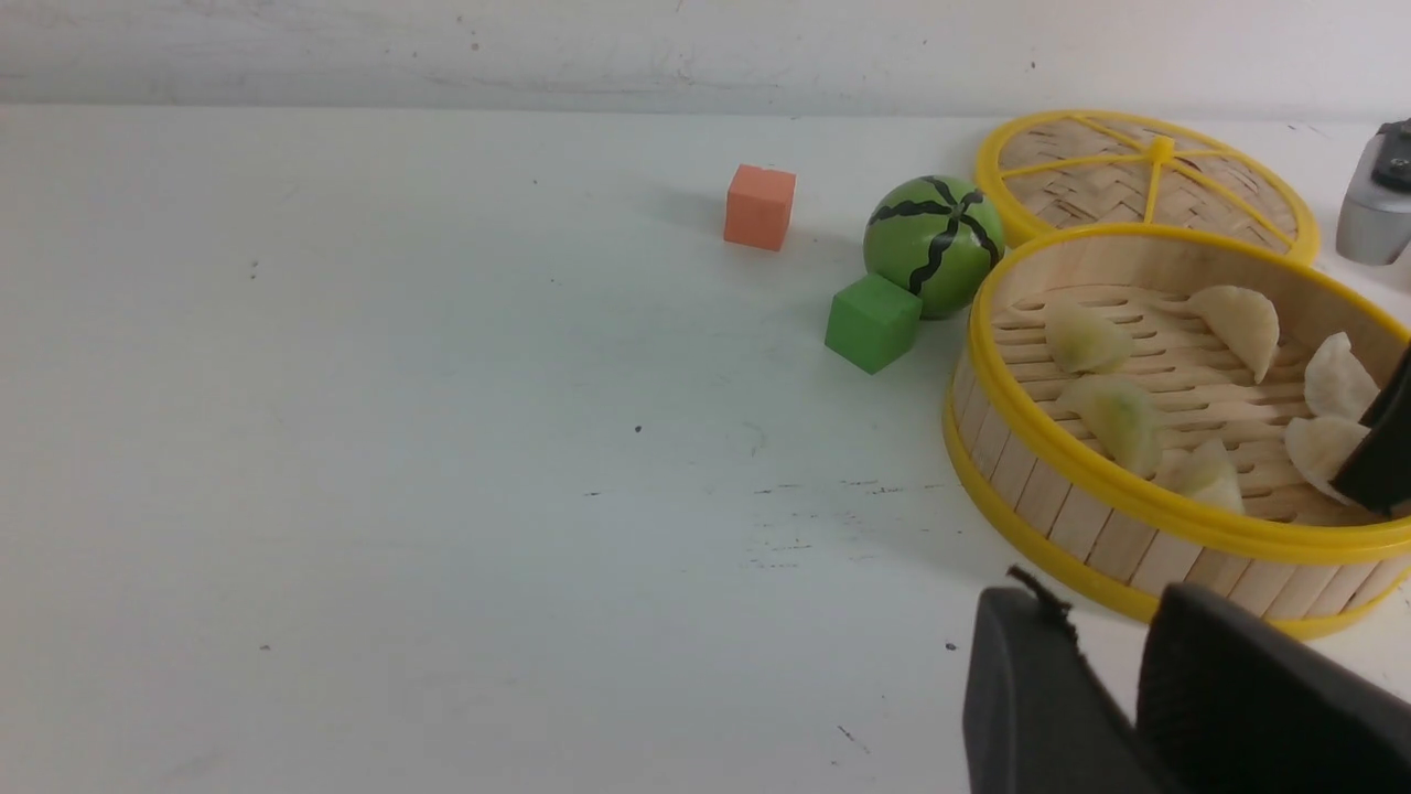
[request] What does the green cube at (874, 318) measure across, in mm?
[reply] Around 50 mm across.
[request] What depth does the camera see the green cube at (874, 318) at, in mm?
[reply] Approximately 509 mm.
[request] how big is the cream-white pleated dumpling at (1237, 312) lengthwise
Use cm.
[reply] Roughly 4.8 cm.
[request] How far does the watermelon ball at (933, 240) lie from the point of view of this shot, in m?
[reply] 0.520 m.
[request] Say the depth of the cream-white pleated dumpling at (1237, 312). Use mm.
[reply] It's 511 mm away.
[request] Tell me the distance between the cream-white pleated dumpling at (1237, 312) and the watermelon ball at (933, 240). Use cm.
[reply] Approximately 15.8 cm.
